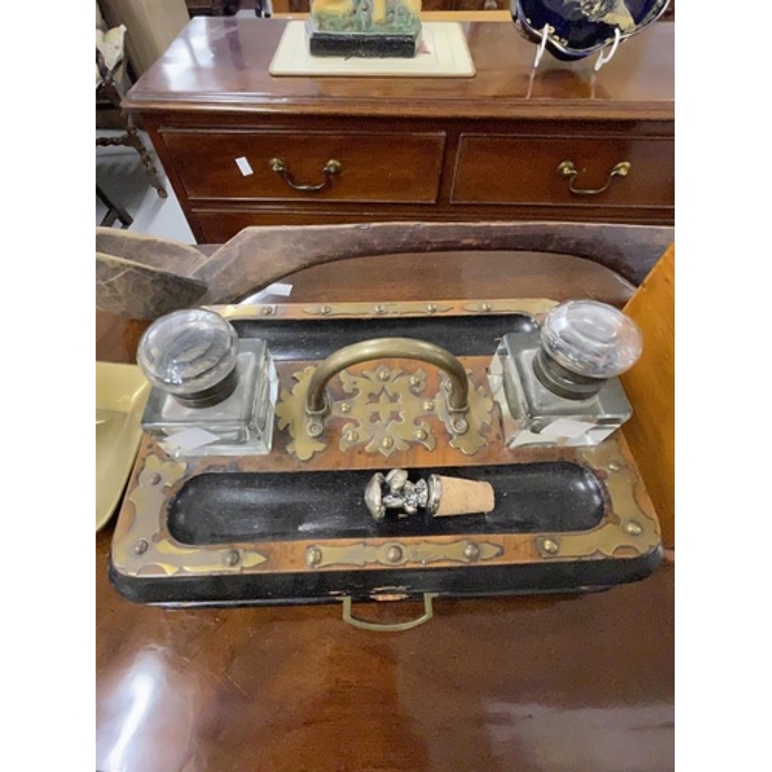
Guess how far the cork stopper is from the lens.
36.9 centimeters.
What's the camera's distance to the spot at pixel <448, 408>?
40.9 centimeters.
Say whether the spot at pixel <553, 335> is located less than 20 centimeters from the camera that shot this.
No.
how far is the spot at pixel <338, 443> from the cork stopper located at <460, 496> in real life
8.9 centimeters.
Checking: how far is the spot at pixel <135, 555> from the spot at pixel <553, 335>?
29.0 centimeters.
Distance from camera to the spot at pixel <135, 555>: does it exceed 15 centimeters?
Yes.
What depth would a depth sensor at the camera report for the spot at pixel <338, 443>?
39.9 centimeters.
